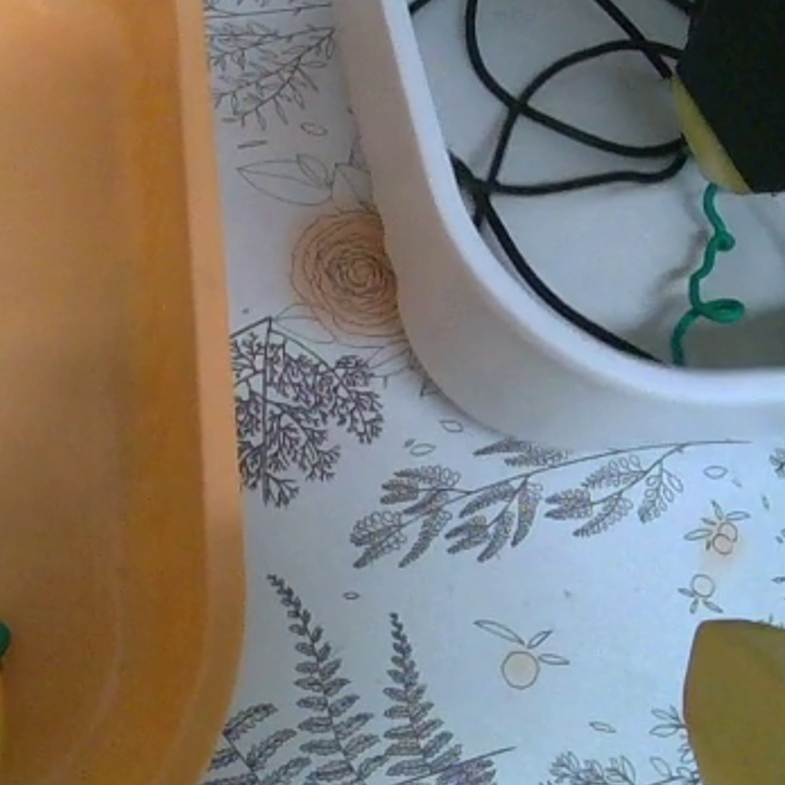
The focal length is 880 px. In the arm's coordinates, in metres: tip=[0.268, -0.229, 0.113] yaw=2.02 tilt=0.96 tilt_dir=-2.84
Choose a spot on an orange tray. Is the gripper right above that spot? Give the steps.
Orange tray: at (211, 487)
Spot straight below the gripper: (243, 747)
Offset right in the image ≈ -0.014 m
Offset up in the image ≈ 0.031 m
Image right, in the arm's axes = (cos(yaw), sin(yaw)) = (cos(2.02), sin(2.02)) = (-0.434, 0.901)
Image up, in the arm's axes = (-sin(yaw), cos(yaw)) = (-0.901, -0.434)
Move = offset right × image right + offset up × image up = -0.014 × (-0.434, 0.901) + 0.031 × (-0.901, -0.434) = (-0.022, -0.026) m
Target = tip + move = (0.268, -0.229) + (-0.022, -0.026) = (0.246, -0.255) m
Distance to move = √((-0.022)² + (-0.026)²) = 0.034 m
Lined up (within 0.02 m)? 0.034 ≥ 0.02, so no
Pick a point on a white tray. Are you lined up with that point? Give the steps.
White tray: at (501, 351)
Spot straight below the gripper: (243, 747)
Offset right in the image ≈ 0.042 m
Offset up in the image ≈ 0.067 m
Image right, in the arm's axes = (cos(yaw), sin(yaw)) = (cos(2.02), sin(2.02)) = (-0.434, 0.901)
Image up, in the arm's axes = (-sin(yaw), cos(yaw)) = (-0.901, -0.434)
Move = offset right × image right + offset up × image up = 0.042 × (-0.434, 0.901) + 0.067 × (-0.901, -0.434) = (-0.079, 0.009) m
Target = tip + move = (0.268, -0.229) + (-0.079, 0.009) = (0.189, -0.220) m
Distance to move = √((-0.079)² + 0.009²) = 0.080 m
Lined up (within 0.02 m)? 0.080 ≥ 0.02, so no
